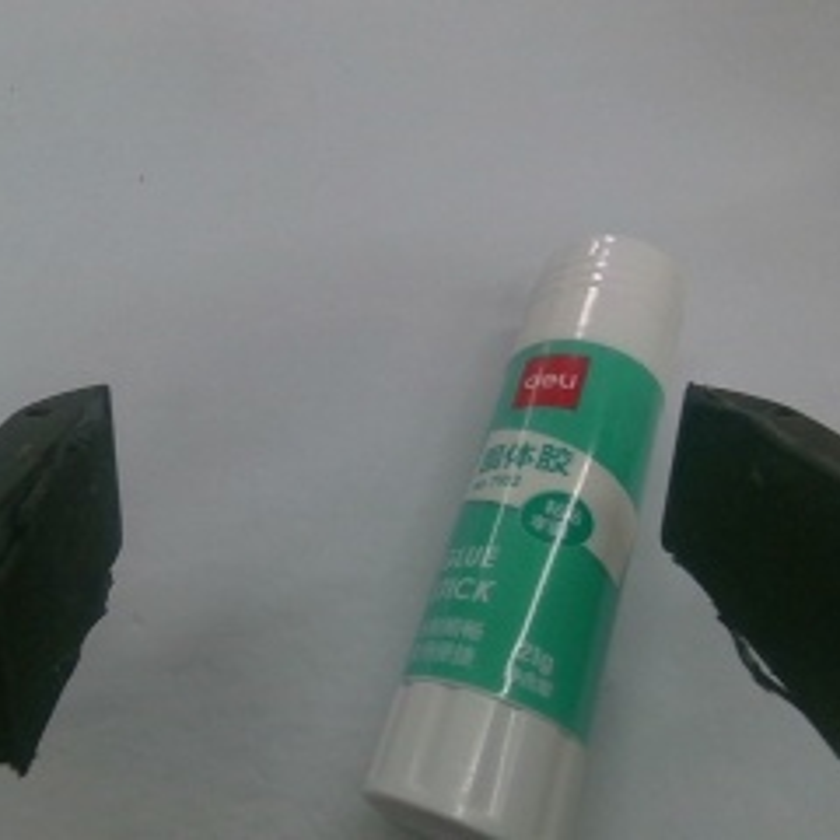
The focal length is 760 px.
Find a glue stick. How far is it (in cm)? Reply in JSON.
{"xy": [477, 764], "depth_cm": 8.5}
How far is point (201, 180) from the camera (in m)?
0.174
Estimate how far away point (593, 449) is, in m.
0.107
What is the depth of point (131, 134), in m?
0.183
